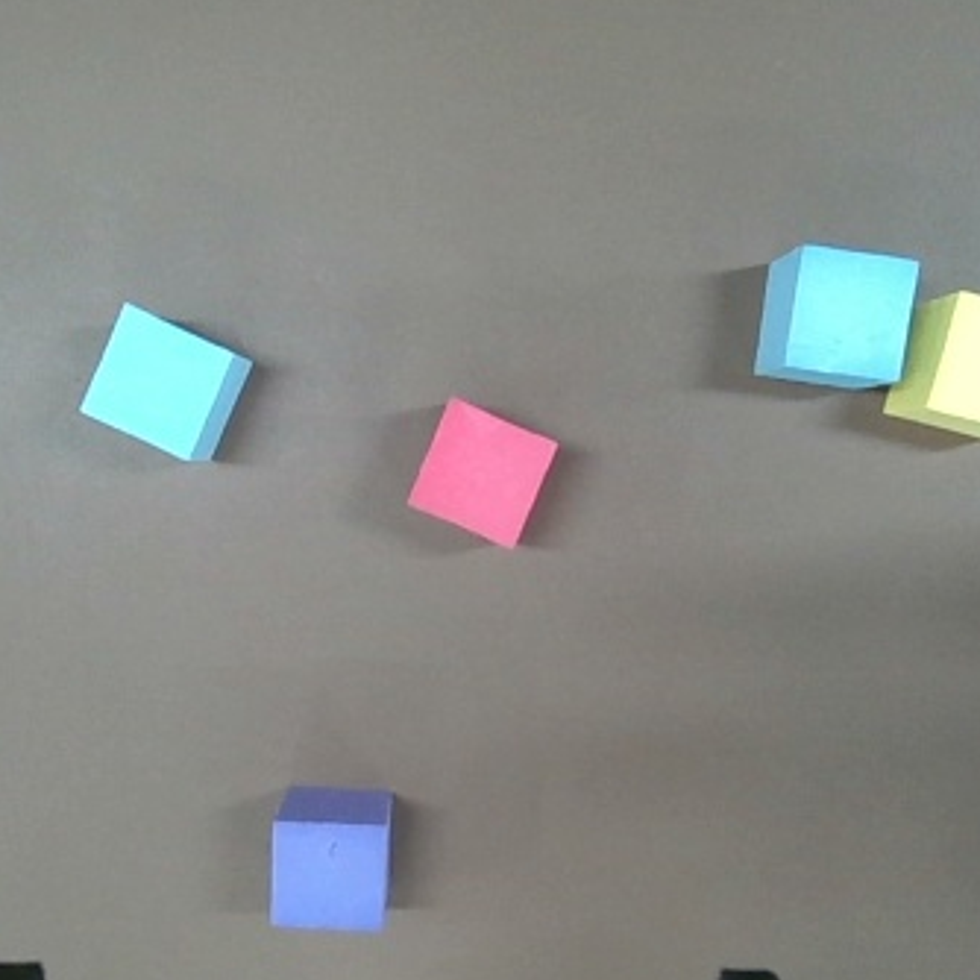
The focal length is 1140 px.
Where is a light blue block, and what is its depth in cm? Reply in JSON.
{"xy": [165, 385], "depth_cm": 56.9}
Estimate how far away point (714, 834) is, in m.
0.663
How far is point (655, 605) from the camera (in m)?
0.645
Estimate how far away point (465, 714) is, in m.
0.653
